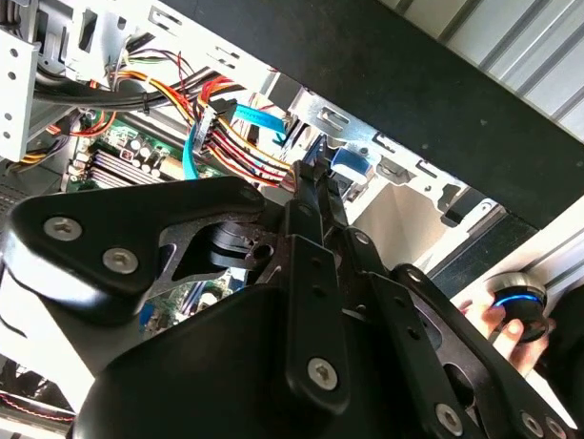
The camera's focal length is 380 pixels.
Camera-to-spot at pixel (380, 201) range? Around 12.3 inches.
For this photo, is the spot at pixel (408, 166) or the spot at pixel (373, 189) closer to the camera? The spot at pixel (408, 166).
I want the one farther from the camera, the spot at pixel (204, 25) or the spot at pixel (319, 431). The spot at pixel (204, 25).
depth of the spot at pixel (348, 394) Around 2.5 inches.
Give me the depth of the spot at pixel (317, 396). Around 2.4 inches.
